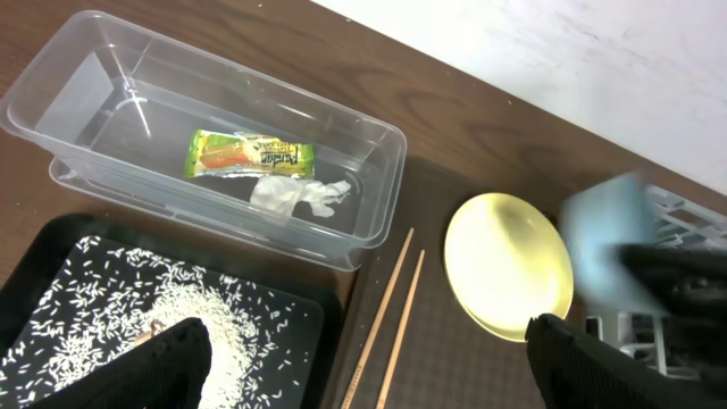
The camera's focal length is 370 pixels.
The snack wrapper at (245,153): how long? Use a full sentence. The overall length of the snack wrapper at (245,153) works out to 0.133 m.
